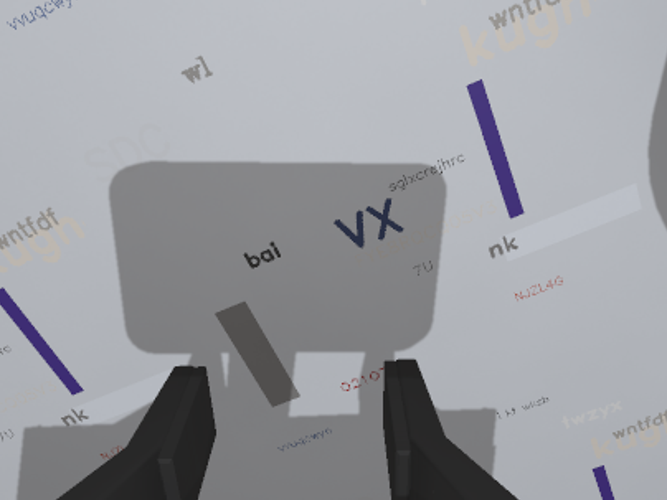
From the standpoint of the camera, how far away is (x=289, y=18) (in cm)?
9.7

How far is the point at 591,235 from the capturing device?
4.60 inches

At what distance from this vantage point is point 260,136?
0.349 feet

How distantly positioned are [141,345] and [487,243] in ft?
0.278

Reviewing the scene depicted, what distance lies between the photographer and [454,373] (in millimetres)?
131

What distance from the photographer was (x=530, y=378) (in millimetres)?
133

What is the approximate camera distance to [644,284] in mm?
122

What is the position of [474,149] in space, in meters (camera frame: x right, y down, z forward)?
(0.030, -0.021, 0.108)

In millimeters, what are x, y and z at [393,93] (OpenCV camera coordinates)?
(12, -32, 103)

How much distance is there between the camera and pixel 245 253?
0.117 meters

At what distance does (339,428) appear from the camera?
0.138m

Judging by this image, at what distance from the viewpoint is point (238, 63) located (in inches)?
3.96

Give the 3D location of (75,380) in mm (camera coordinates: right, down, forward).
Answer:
(-63, 32, 130)
